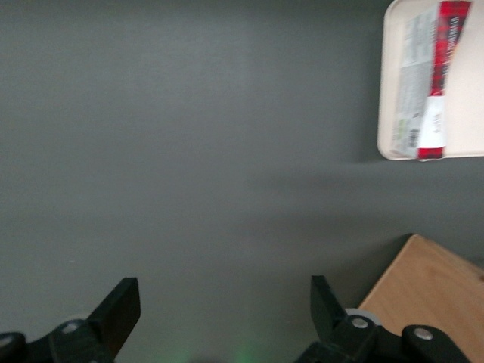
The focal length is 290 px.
Input: What planar move lines the claw up with the box near (426, 84), no forward motion? In inches, please. Roughly is fine.
Output: right by 11 inches / up by 6 inches
Input: how far forward must the claw go to be level with the box near (426, 84)
In inches, please. Roughly is fine.
Output: approximately 11 inches
